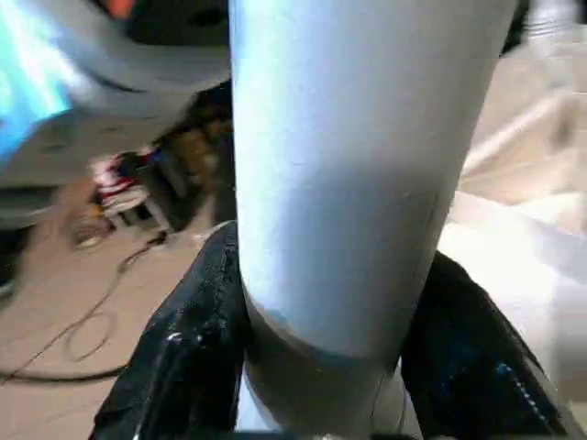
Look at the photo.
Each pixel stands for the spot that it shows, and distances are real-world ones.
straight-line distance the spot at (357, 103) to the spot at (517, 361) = 5.2 cm
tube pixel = (348, 184)
